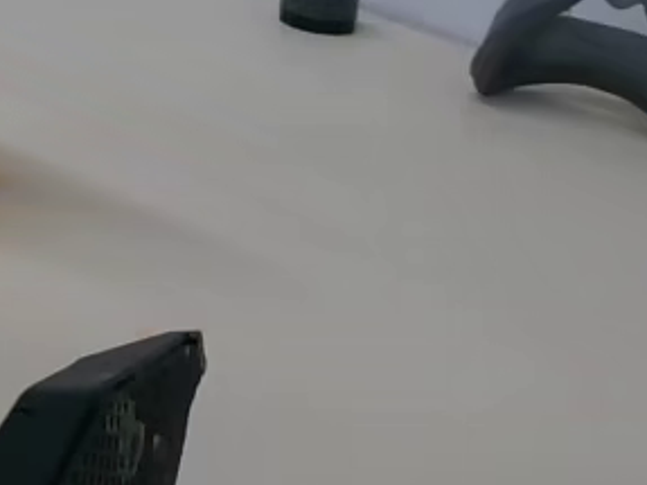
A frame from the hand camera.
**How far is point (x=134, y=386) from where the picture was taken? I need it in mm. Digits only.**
83

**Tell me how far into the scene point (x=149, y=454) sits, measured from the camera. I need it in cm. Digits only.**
8.6

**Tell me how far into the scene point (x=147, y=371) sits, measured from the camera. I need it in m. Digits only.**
0.087

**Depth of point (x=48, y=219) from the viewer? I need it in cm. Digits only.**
39.6

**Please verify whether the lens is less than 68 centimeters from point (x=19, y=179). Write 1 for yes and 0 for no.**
1

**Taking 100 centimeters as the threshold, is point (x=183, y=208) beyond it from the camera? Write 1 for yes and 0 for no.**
0

